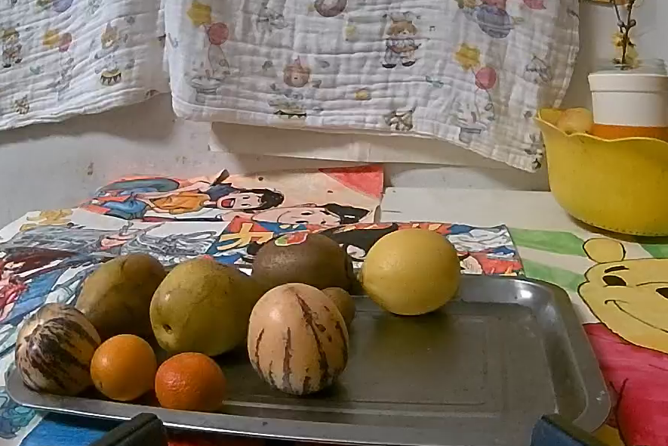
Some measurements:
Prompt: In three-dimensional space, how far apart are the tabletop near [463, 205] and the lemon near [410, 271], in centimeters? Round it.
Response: Just about 28 centimeters.

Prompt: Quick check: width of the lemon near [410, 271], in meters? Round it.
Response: The lemon near [410, 271]: about 0.06 meters.

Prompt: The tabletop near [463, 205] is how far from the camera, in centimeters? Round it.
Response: I'd estimate 59 centimeters.

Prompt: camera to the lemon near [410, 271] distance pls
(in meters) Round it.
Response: It's 0.33 meters away.

